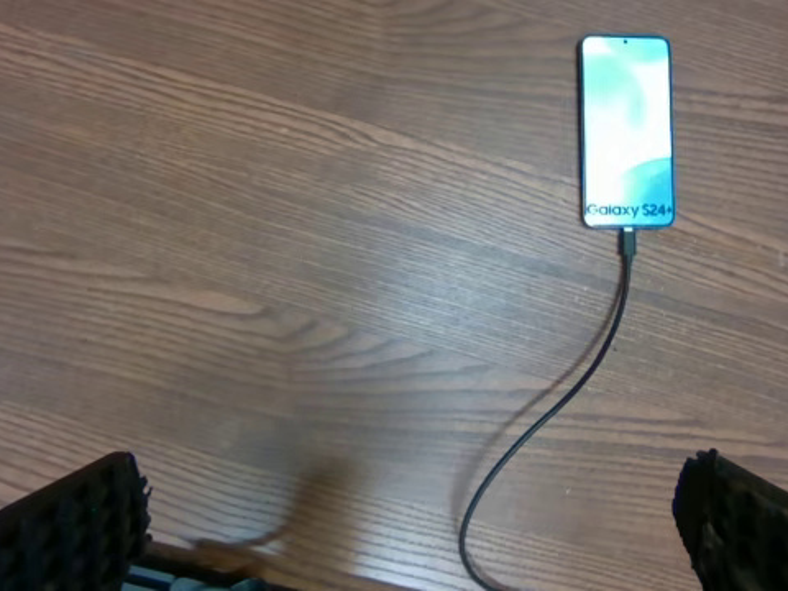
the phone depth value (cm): 42.9
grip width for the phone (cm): 7.5
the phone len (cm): 15.7
